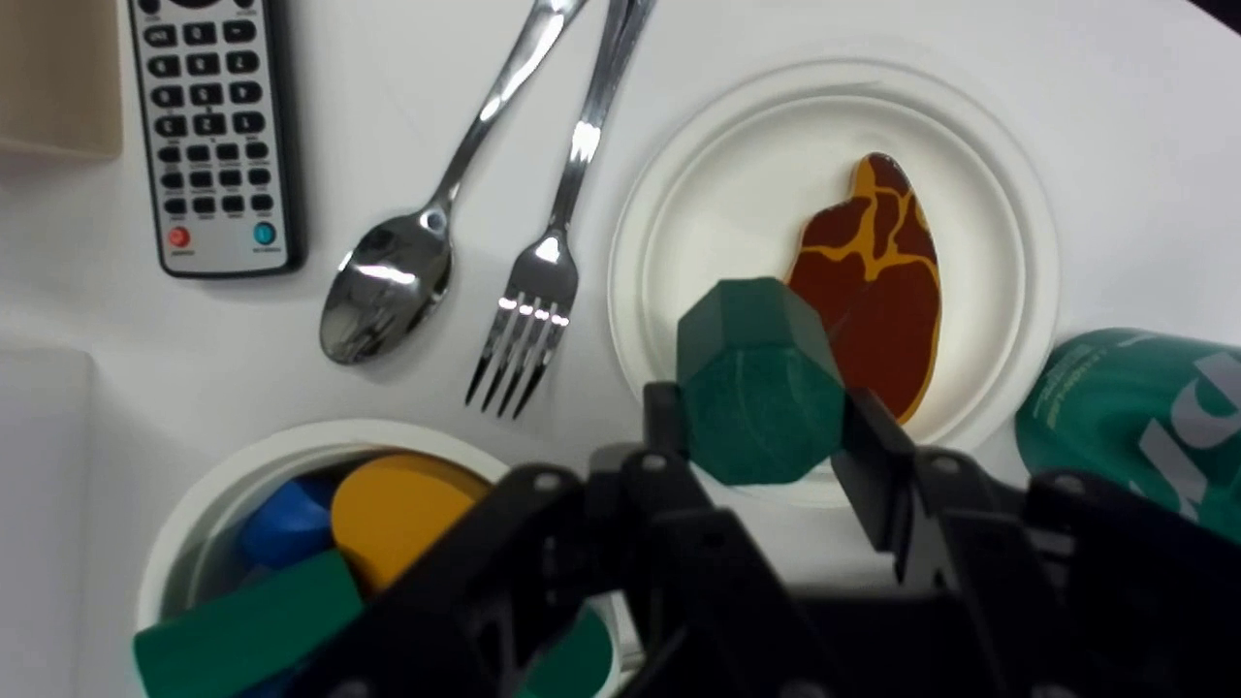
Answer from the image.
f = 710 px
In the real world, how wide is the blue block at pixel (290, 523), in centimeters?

2.8 centimeters

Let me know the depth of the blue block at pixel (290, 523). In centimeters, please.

23.2 centimeters

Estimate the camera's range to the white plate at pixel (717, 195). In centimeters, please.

24.8 centimeters

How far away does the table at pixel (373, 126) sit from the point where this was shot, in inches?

10.1 inches

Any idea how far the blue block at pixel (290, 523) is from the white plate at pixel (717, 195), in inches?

7.1 inches

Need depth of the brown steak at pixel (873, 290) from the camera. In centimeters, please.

23.9 centimeters

